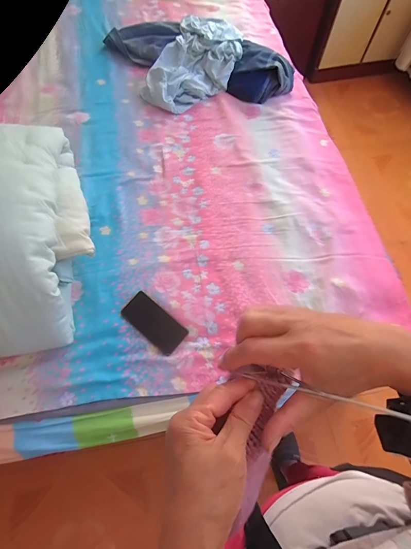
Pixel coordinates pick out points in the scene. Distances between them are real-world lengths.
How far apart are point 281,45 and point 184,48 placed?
462 millimetres

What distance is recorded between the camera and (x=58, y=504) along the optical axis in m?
1.03

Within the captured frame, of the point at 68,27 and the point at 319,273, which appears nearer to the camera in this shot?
the point at 319,273

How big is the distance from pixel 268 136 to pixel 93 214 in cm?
61.2

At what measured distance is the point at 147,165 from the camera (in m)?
1.00

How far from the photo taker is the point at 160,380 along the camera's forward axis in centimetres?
73.0

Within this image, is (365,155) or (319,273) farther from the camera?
(365,155)

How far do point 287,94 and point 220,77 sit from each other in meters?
0.25

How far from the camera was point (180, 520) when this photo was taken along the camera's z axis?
0.662 ft

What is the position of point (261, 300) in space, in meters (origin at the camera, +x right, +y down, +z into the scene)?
(0.140, 0.063, 0.789)

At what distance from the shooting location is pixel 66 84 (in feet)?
3.83

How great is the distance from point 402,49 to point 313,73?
47.1 cm

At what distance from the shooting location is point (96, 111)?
3.557 ft

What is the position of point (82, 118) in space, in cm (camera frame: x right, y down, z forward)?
(-41.5, -52.4, 106.7)

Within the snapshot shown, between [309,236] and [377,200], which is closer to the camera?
[309,236]

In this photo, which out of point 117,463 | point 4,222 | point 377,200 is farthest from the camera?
point 377,200

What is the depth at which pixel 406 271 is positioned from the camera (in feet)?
4.58

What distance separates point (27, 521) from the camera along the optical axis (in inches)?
39.04

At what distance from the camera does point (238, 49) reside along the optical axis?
3.639 feet

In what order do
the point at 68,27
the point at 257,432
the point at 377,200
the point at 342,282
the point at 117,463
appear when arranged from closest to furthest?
the point at 257,432 → the point at 342,282 → the point at 117,463 → the point at 68,27 → the point at 377,200

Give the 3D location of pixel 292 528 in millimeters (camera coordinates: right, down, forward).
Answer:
(86, 250, 314)

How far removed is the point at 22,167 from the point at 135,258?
0.32 m

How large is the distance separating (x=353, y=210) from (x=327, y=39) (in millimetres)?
1464
